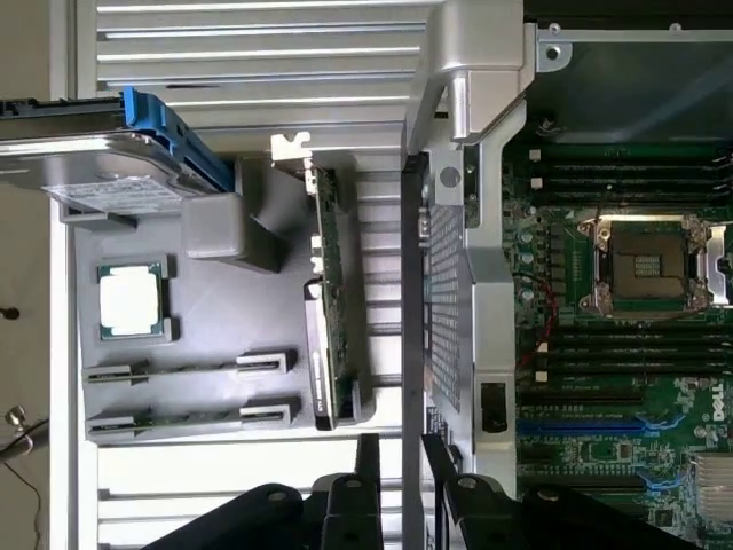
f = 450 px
Does the CPU socket at (655, 262) measure more than 20 centimetres in width? (Y/N) N
Tell me which way the CPU socket at (655, 262) should move sideways to be centred in the frame. left
Give the horizontal direction the green motherboard at (620, 240) has to move in to be centred in the image. left
